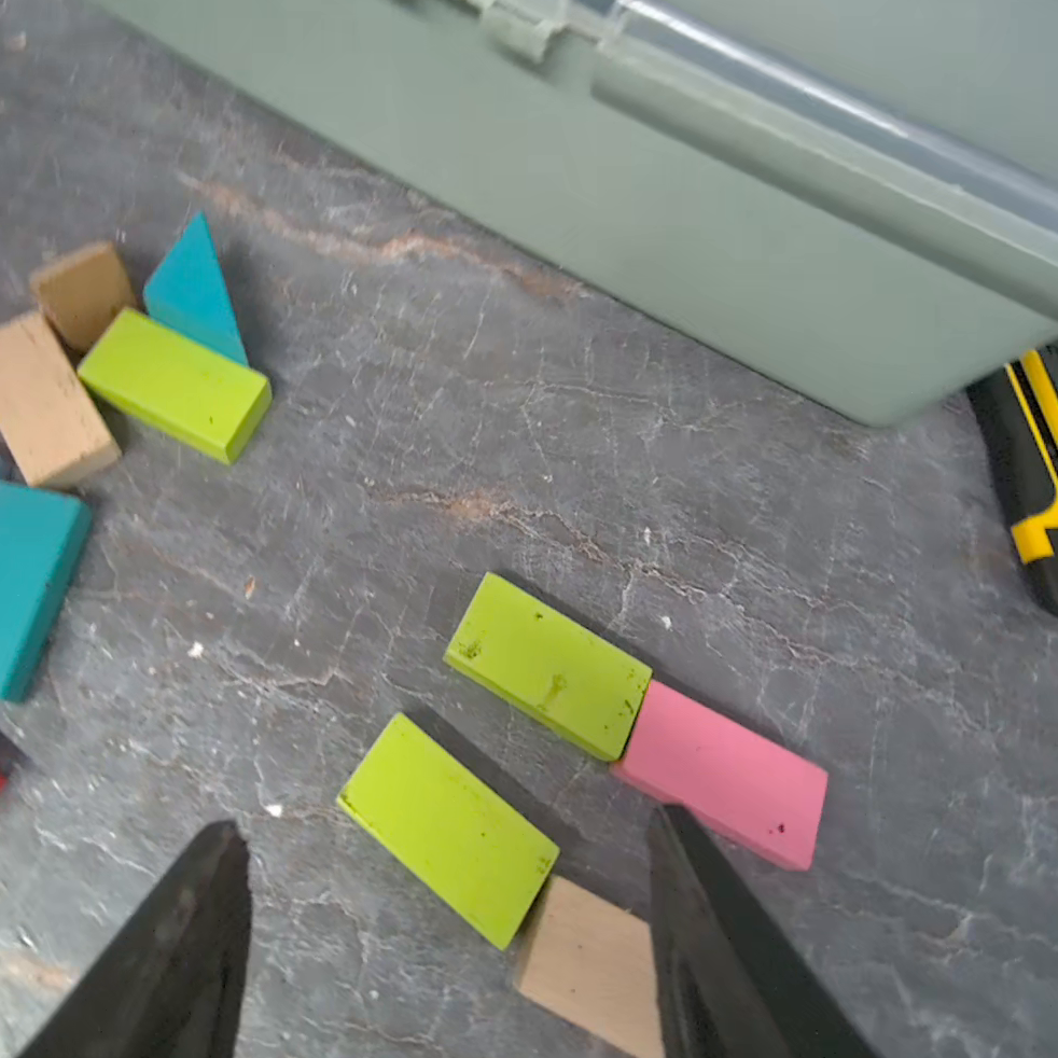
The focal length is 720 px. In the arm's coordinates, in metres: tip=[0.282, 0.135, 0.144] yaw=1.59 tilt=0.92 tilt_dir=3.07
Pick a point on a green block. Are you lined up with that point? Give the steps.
Green block: at (462, 839)
Going straight down, the gripper lands at: (390, 865)
Offset right in the picture ≈ 0.019 m
Offset up in the picture ≈ 0.007 m
Picture right, in the arm's axes = (cos(yaw), sin(yaw)) = (cos(1.59), sin(1.59)) = (-0.019, 1.000)
Picture up, in the arm's axes = (-sin(yaw), cos(yaw)) = (-1.000, -0.019)
Move = offset right × picture right + offset up × picture up = 0.019 × (-0.019, 1.000) + 0.007 × (-1.000, -0.019) = (-0.007, 0.019) m
Target = tip + move = (0.282, 0.135) + (-0.007, 0.019) = (0.275, 0.154) m
Distance to move = √((-0.007)² + 0.019²) = 0.02025 m
Lined up (within 0.02 m)? 0.02025 ≥ 0.02, so no
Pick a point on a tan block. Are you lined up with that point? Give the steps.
Tan block: at (39, 404)
Going straight down, the gripper lands at: (390, 865)
Offset right in the picture ≈ -0.127 m
Offset up in the picture ≈ 0.130 m
Picture right, in the arm's axes = (cos(yaw), sin(yaw)) = (cos(1.59), sin(1.59)) = (-0.019, 1.000)
Picture up, in the arm's axes = (-sin(yaw), cos(yaw)) = (-1.000, -0.019)
Move = offset right × picture right + offset up × picture up = -0.127 × (-0.019, 1.000) + 0.130 × (-1.000, -0.019) = (-0.128, -0.129) m
Target = tip + move = (0.282, 0.135) + (-0.128, -0.129) = (0.154, 0.006) m
Distance to move = √((-0.128)² + (-0.129)²) = 0.182 m
Lined up (within 0.02 m)? 0.182 ≥ 0.02, so no
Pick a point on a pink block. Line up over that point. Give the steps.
Pink block: at (692, 759)
Going straight down, the gripper lands at: (390, 865)
Offset right in the picture ≈ 0.091 m
Offset up in the picture ≈ 0.028 m
Picture right, in the arm's axes = (cos(yaw), sin(yaw)) = (cos(1.59), sin(1.59)) = (-0.019, 1.000)
Picture up, in the arm's axes = (-sin(yaw), cos(yaw)) = (-1.000, -0.019)
Move = offset right × picture right + offset up × picture up = 0.091 × (-0.019, 1.000) + 0.028 × (-1.000, -0.019) = (-0.030, 0.090) m
Target = tip + move = (0.282, 0.135) + (-0.030, 0.090) = (0.252, 0.225) m
Distance to move = √((-0.030)² + 0.090²) = 0.095 m
Lined up to begin with (within 0.02 m)? 0.095 ≥ 0.02, so no
